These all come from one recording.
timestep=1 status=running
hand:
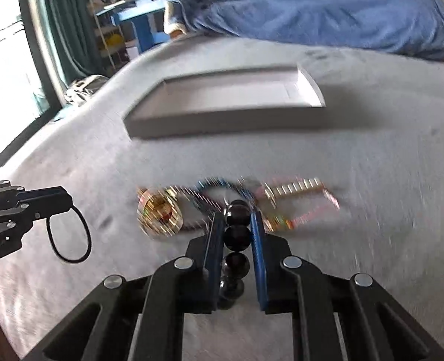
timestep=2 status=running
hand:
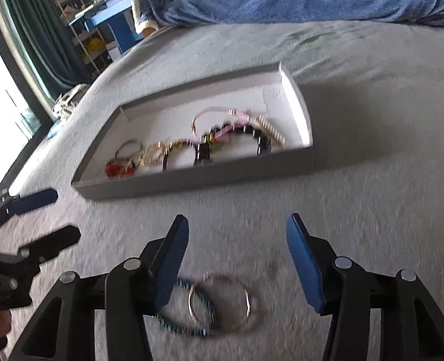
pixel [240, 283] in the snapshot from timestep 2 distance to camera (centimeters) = 16.3
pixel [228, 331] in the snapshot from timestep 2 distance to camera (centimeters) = 14.1
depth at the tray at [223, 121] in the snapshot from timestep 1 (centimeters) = 29.4
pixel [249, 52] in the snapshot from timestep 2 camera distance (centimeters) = 44.6
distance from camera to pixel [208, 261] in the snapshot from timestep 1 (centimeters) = 7.9
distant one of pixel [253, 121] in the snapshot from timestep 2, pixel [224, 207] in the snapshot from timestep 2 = pixel [253, 121] in the snapshot from timestep 2
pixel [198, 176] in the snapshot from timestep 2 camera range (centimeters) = 21.7
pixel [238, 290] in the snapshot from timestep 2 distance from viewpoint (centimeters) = 16.0
